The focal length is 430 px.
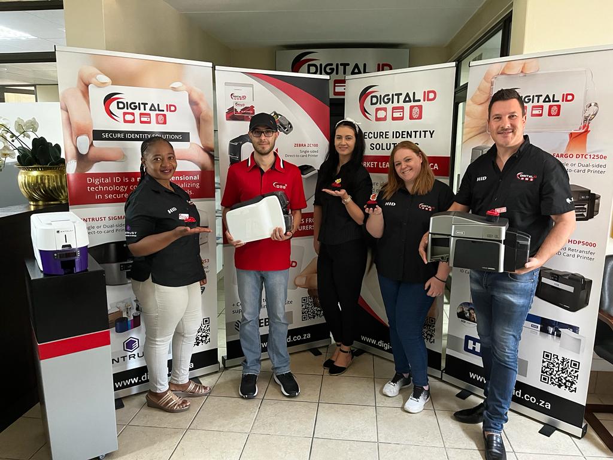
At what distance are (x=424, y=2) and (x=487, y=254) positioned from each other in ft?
8.62

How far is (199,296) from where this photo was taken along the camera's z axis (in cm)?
248

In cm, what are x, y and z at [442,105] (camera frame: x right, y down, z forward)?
(85, -78, 269)

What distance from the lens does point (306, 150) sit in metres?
3.05

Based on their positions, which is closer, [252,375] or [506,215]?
[506,215]

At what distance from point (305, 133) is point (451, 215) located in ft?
4.55

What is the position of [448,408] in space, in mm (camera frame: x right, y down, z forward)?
(839, 1055, 2535)

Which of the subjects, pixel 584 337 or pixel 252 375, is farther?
pixel 252 375

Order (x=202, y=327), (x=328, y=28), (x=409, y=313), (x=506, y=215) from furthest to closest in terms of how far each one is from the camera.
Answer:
(x=328, y=28)
(x=202, y=327)
(x=409, y=313)
(x=506, y=215)

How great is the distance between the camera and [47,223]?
6.21ft

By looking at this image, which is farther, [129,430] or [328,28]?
[328,28]

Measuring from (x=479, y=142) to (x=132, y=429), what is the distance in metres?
2.51

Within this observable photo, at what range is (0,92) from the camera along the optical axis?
147 inches

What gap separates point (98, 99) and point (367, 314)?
2251mm

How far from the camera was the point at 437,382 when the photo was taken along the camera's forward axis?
2.84 m

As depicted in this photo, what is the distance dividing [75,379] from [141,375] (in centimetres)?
82

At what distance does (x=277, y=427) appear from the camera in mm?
2348

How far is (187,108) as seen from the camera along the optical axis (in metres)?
2.60

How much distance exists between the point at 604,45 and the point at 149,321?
2686 mm

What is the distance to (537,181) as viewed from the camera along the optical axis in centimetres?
197

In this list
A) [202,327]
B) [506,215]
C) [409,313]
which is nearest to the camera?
[506,215]

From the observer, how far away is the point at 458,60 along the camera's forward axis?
184 inches

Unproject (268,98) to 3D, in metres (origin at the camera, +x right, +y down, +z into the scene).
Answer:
(-0.25, -0.88, 2.87)
